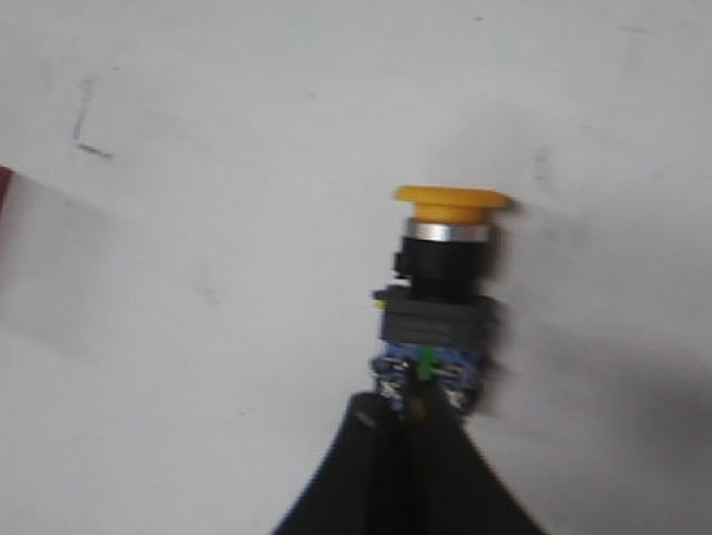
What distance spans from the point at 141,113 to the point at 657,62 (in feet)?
0.634

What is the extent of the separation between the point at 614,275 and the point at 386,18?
0.123 meters

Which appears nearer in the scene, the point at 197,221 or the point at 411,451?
the point at 411,451

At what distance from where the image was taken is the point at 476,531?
77mm

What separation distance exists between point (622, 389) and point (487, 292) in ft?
0.182

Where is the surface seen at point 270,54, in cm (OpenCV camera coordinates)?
(-3.3, -8.1, 29.6)

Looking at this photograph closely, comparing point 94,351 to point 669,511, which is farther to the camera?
point 94,351

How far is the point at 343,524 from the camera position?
8.0 cm

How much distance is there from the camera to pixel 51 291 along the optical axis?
325 mm

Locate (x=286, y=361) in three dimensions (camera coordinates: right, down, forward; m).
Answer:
(-0.026, 0.035, 0.298)

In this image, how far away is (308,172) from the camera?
0.293m

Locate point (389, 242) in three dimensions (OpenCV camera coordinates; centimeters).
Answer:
(1.2, -0.9, 28.5)

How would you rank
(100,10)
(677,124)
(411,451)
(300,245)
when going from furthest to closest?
1. (100,10)
2. (300,245)
3. (677,124)
4. (411,451)

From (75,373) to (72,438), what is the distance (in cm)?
2.6

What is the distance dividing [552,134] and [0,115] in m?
0.224

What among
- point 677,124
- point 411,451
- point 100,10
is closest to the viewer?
point 411,451

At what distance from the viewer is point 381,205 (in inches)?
11.24

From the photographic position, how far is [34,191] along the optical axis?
0.326 m

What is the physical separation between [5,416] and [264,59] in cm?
18.1

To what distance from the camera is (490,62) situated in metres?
0.272

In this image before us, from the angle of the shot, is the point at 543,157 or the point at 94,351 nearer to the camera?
the point at 543,157

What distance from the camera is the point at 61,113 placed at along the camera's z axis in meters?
0.321

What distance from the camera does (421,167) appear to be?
11.06 inches
